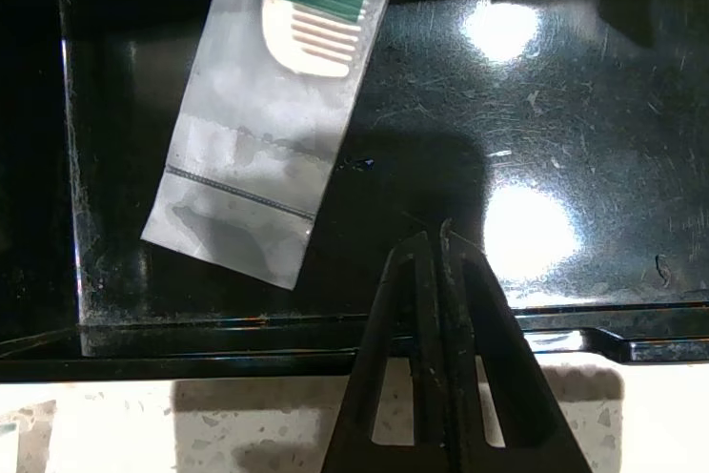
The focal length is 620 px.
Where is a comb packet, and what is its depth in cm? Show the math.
Location: (248, 135)
Opposite edges: (192, 63), (351, 114)
Span in pixels = sqrt((351 - 192)**2 + (114 - 63)**2) = 167 px
Actual span ~ 4.1 cm
Depth = focal length * actual span / span in pixels = 620 * 4.1 / 167 = 15.2 cm
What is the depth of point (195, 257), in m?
0.155
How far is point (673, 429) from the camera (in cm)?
15.4
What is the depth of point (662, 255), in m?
0.147
